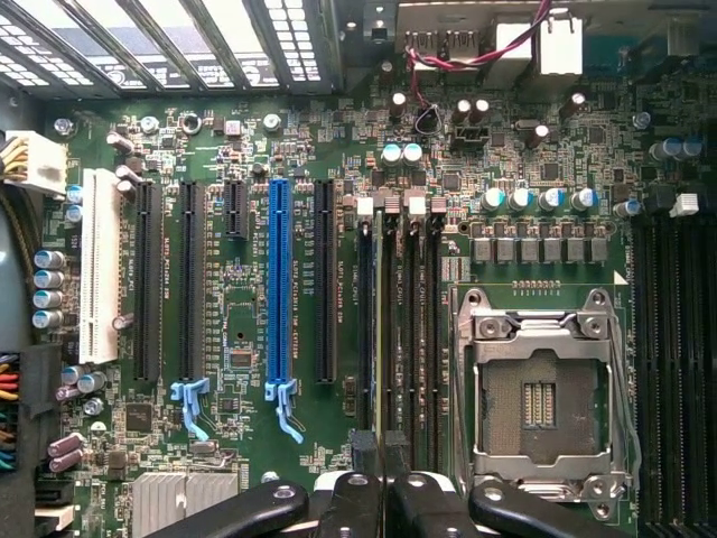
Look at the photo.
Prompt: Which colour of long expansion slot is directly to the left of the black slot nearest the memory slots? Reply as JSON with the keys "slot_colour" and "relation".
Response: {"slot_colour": "blue", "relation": "directly left of the black slot nearest the memory slots"}

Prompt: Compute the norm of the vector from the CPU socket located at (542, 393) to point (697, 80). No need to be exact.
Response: 164 mm

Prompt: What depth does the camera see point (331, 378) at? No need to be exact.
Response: 196 mm

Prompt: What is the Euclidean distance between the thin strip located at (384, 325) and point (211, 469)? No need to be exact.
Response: 104 mm

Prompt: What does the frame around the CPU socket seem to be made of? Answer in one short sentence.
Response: It seems to be made of silvery metal.

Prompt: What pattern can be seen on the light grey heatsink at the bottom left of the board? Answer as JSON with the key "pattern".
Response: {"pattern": "parallel ridges or fins"}

